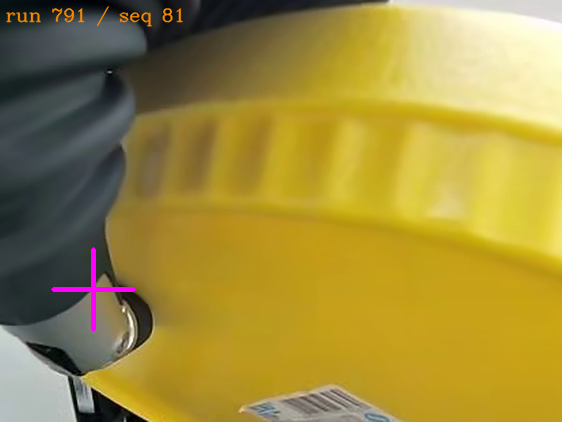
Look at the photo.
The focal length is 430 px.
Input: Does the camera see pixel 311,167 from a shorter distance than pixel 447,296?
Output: Yes.
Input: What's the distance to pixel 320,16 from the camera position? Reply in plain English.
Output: It's roughly 7.1 centimetres from the lens.
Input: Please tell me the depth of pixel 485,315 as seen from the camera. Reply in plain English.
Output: Roughly 8.7 centimetres from the viewpoint.
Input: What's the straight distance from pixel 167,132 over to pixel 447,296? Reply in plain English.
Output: approx 5.9 centimetres
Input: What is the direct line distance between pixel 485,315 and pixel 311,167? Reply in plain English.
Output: Roughly 4.9 centimetres in a straight line.
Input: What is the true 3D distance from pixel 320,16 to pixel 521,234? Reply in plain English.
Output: 4.3 centimetres or so.
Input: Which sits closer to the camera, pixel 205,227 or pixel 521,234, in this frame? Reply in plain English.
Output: That's pixel 521,234.
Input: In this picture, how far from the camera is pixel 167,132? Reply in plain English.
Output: Estimated at 7.0 centimetres.
